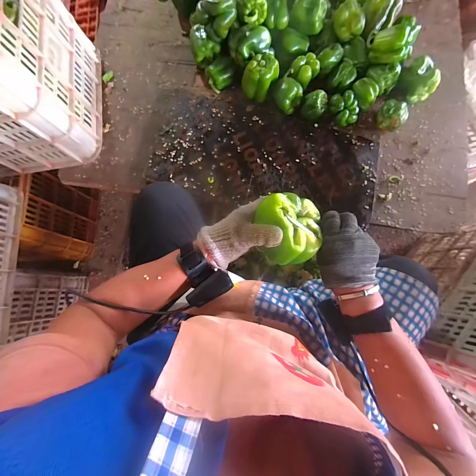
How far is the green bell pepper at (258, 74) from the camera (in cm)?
60.3
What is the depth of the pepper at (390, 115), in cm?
59.6
